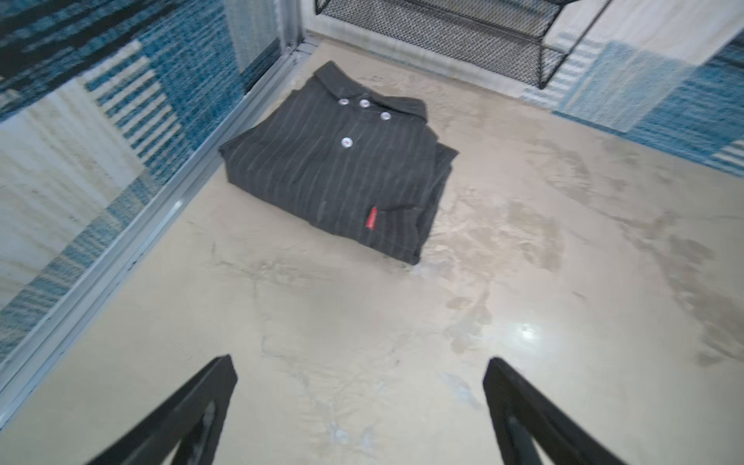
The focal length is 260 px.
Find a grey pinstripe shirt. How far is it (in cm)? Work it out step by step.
Location: (350, 163)
Opposite edges: (266, 118), (440, 195)
Apparent size = √((440 - 266)² + (195 - 118)²) = 190 px
Real size ≈ 22.5 cm
Depth = focal length × real size / apparent size = 260 × 22.5 / 190 = 30.8 cm
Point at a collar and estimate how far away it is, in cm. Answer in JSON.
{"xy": [342, 86], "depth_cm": 35.4}
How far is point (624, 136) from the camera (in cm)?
47.0
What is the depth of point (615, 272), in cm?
30.9
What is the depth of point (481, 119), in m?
0.423
